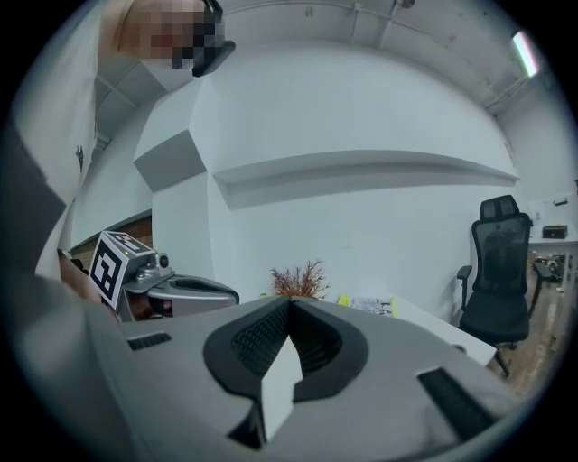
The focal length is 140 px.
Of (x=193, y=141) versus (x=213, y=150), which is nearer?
(x=193, y=141)

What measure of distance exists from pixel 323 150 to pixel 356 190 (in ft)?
0.932

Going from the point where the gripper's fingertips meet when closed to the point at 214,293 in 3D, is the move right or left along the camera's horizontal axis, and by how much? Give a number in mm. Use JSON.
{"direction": "left", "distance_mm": 79}

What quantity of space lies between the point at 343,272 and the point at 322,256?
0.135 metres

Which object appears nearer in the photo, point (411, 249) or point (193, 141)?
point (193, 141)

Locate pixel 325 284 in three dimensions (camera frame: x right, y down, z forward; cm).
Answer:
(18.1, 27.7, 64.5)

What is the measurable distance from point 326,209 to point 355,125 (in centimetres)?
45.0

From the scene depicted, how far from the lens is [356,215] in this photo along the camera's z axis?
66.0 centimetres

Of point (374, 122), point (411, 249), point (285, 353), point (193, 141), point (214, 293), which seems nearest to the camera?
point (214, 293)

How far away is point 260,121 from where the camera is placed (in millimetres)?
550

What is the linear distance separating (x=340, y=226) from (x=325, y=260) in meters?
0.186

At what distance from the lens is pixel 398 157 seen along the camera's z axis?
58.6 centimetres

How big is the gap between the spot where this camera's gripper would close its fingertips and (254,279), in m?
0.617

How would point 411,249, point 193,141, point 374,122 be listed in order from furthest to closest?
1. point 411,249
2. point 374,122
3. point 193,141

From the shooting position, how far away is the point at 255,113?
0.555 metres

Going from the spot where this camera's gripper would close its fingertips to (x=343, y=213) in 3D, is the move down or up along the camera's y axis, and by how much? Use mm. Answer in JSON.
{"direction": "up", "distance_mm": 136}

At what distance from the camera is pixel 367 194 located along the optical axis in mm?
663

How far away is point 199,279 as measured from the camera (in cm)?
17.5

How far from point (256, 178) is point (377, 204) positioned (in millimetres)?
664

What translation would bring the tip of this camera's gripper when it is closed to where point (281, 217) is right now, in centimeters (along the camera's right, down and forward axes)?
(-3.4, -11.2, 57.0)

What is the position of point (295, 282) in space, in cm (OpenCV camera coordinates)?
(2.6, 22.0, 53.9)

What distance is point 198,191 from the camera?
20.51 inches

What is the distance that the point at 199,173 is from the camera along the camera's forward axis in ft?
1.728

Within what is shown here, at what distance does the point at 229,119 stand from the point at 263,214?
53.9 cm

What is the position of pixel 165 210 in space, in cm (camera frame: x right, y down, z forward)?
(-60.6, -9.3, 53.0)

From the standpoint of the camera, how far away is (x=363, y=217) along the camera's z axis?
657mm

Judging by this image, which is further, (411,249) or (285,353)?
(411,249)
